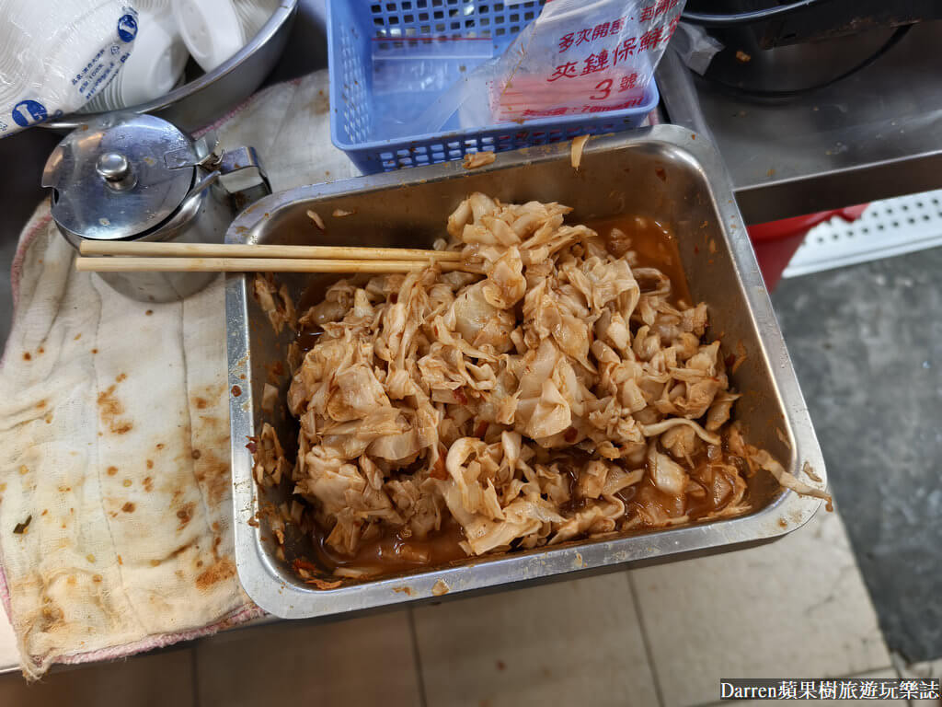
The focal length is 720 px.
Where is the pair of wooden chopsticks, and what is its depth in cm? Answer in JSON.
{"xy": [257, 258], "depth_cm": 40.0}
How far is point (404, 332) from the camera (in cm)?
40.6
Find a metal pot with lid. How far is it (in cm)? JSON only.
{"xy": [146, 192], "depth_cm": 40.9}
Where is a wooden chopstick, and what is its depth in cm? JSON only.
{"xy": [253, 266], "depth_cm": 39.7}
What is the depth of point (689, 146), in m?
0.423
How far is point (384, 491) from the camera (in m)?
0.396
